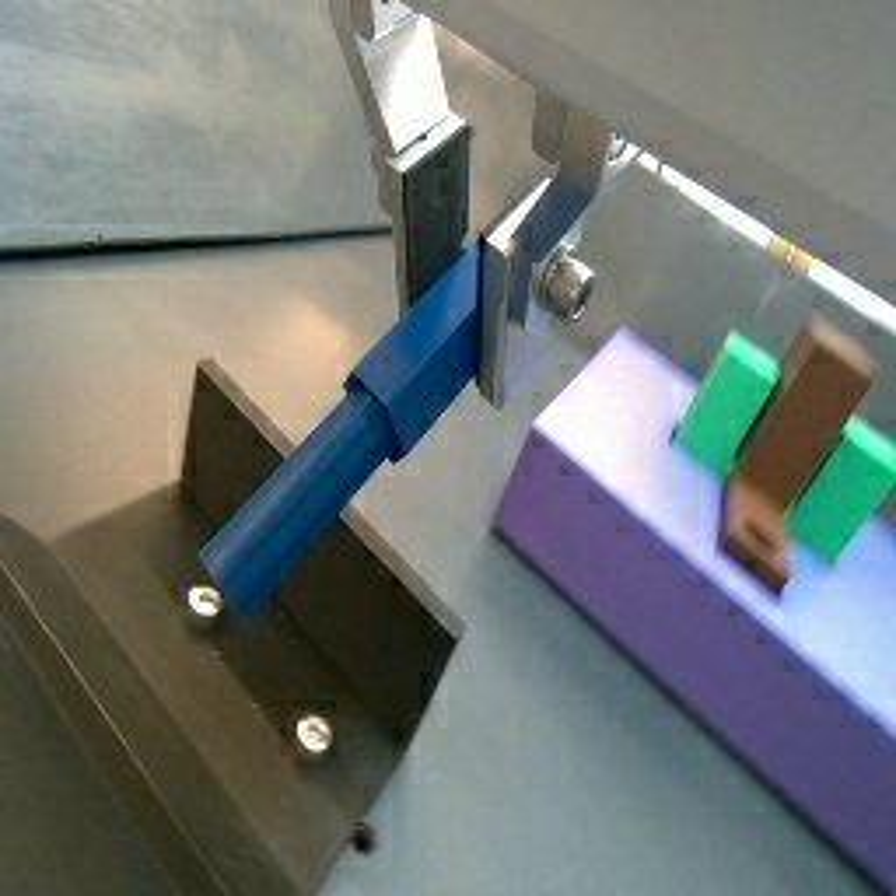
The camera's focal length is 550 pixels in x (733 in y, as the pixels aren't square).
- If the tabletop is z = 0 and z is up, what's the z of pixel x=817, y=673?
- It's 52 millimetres up.
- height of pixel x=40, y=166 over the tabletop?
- It's 29 millimetres up.
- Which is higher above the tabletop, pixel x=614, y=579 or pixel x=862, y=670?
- It's pixel x=862, y=670.
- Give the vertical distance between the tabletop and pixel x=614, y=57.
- Its height is 166 millimetres.
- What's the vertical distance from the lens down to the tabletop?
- It's 162 millimetres up.
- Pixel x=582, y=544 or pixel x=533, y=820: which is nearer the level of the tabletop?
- Pixel x=533, y=820 is lower.
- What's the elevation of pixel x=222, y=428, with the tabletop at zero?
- Its height is 38 millimetres.
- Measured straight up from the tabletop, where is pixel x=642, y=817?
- Its height is 0 millimetres.
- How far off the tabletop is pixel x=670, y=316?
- Its height is 67 millimetres.
